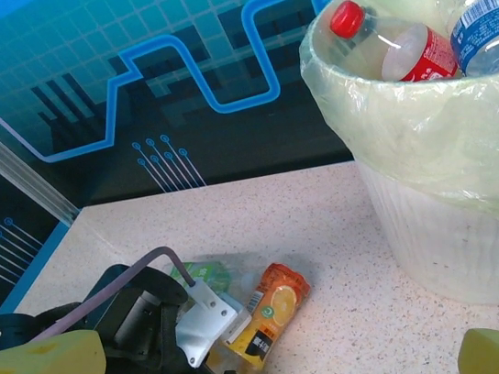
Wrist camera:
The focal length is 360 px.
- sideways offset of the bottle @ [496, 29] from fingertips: 17.5cm to the right
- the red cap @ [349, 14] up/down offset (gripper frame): 9.3cm up
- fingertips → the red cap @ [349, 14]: 32.7cm
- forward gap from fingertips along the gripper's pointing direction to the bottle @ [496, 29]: 25.3cm
